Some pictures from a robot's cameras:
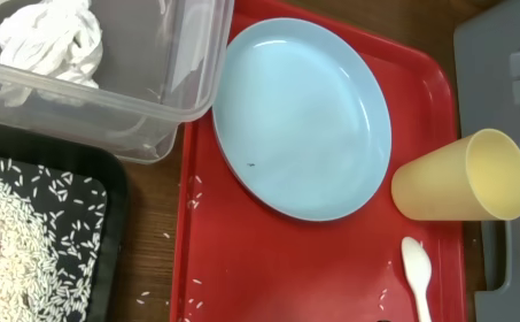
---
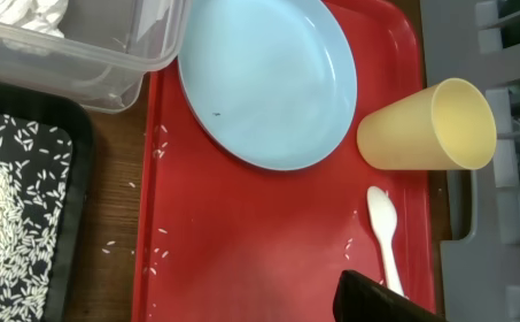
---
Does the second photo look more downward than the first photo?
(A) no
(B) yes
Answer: B
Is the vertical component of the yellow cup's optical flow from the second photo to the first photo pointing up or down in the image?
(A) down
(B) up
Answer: A
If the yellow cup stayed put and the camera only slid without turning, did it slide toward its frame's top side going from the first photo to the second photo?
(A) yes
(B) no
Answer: B
